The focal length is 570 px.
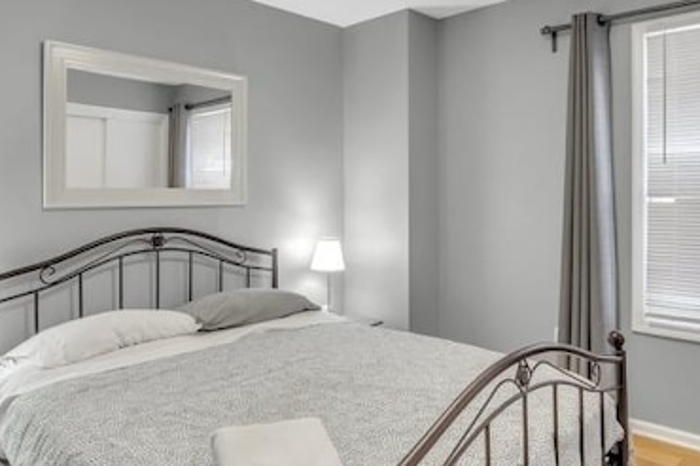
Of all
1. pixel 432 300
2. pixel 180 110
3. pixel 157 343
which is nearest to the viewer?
pixel 157 343

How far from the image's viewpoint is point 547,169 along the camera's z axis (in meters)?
3.54

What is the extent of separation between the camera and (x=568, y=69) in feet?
11.0

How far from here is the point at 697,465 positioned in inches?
113

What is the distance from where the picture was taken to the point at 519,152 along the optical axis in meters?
3.67

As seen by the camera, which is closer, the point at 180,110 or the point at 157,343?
the point at 157,343

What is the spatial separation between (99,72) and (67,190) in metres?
0.65

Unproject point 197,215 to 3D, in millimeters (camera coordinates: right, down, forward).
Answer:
(-924, -117, 3568)

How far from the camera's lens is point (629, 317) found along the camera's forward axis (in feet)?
10.7

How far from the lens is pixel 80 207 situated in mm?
3073

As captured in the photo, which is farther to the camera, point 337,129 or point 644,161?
point 337,129

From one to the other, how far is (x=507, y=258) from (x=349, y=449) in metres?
2.39

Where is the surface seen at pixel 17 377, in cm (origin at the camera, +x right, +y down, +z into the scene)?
(-134, 58, 243)

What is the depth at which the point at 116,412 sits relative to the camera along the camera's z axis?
2020 millimetres

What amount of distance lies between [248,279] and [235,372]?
4.62ft

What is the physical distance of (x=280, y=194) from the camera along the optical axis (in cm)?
399

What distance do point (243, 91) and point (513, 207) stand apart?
1.93 meters

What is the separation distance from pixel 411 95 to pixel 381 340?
1.83 metres

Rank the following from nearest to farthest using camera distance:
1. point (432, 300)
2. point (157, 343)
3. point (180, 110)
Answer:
point (157, 343), point (180, 110), point (432, 300)

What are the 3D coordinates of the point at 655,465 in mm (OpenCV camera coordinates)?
(1564, 1179, 2884)

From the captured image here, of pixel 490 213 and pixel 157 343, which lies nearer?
pixel 157 343

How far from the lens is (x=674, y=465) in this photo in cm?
287

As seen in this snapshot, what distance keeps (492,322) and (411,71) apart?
1.83m
